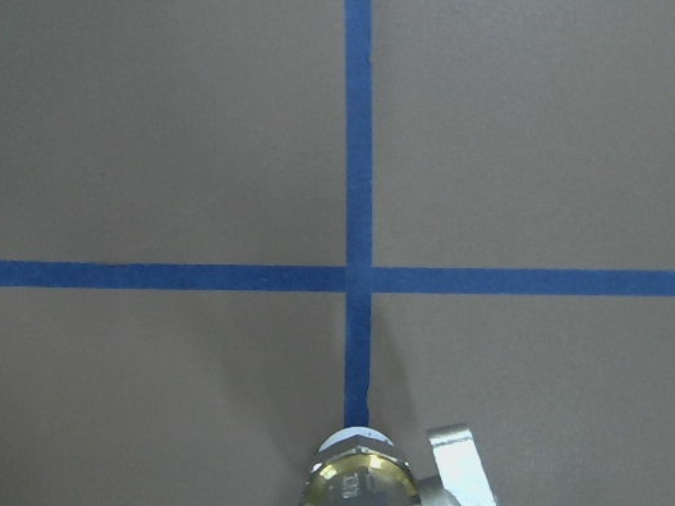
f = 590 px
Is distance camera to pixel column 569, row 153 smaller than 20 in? Yes
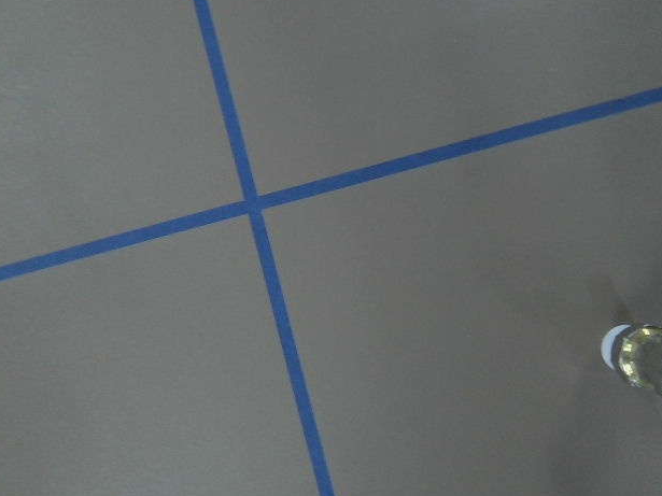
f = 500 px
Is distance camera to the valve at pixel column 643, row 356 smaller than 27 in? Yes
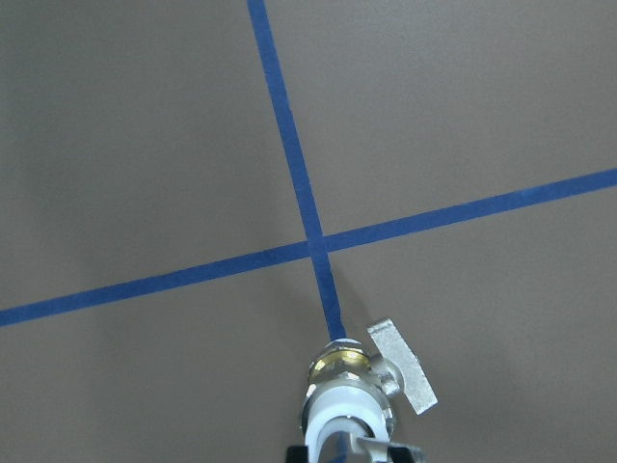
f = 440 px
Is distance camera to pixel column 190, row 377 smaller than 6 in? No
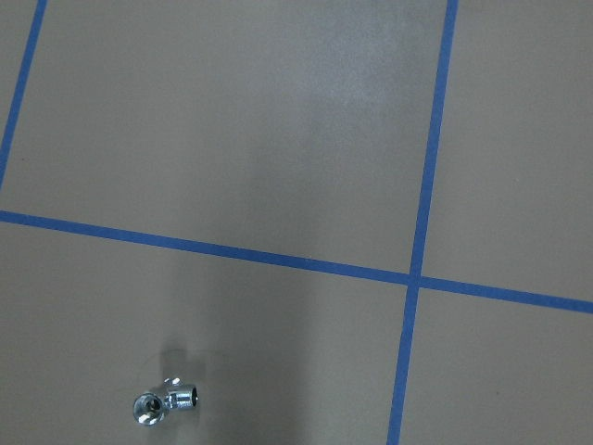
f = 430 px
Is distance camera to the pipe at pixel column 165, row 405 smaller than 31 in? Yes
